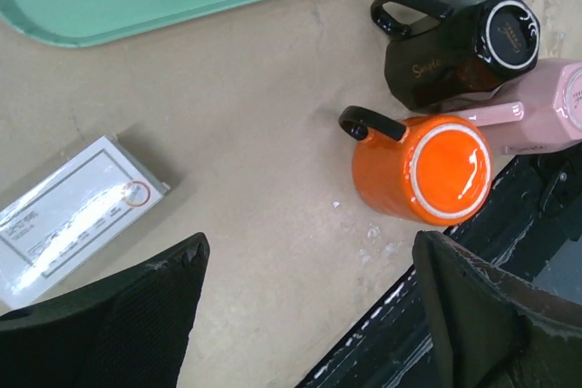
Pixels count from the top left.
the pink mug seen at (546,111) L-R distance from jaws	right by 164 mm
the black mug seen at (468,48) left or right of hand	right
the pink mug seen at (546,111) depth along approach from the fingertips	150 mm
the white box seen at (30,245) fingertip range	205 mm
the orange mug seen at (422,170) horizontal offset from tool tip	right by 67 mm
Euclidean distance to the black handle seen at (358,120) from fingertips	162 mm
